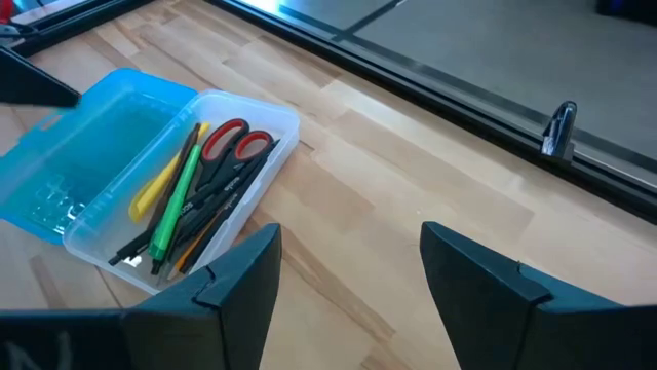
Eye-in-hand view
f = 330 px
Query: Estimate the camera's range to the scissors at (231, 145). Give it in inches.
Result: Depth: 14.3 in.
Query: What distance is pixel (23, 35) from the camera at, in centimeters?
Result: About 54.2 cm.
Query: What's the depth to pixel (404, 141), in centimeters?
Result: Around 36.3 cm.
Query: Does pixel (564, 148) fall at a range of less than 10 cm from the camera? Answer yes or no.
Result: no
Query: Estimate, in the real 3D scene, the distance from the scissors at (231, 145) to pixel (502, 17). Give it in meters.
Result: Around 2.465 m.
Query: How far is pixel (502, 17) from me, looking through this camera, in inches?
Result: Close to 86.3 in.
